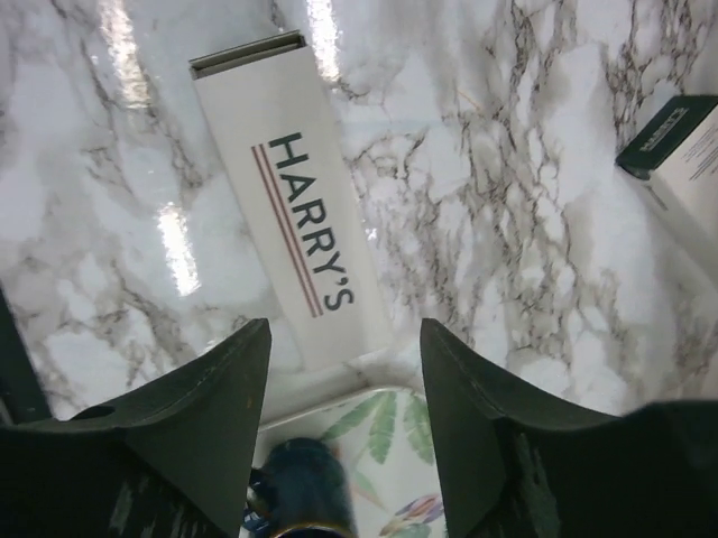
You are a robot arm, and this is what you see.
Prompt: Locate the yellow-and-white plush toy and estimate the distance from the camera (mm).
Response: not found

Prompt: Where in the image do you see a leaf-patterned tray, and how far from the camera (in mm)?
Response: (381, 426), 315mm

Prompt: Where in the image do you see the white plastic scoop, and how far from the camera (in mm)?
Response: no white plastic scoop in view

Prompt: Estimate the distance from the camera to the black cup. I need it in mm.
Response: roughly 260mm

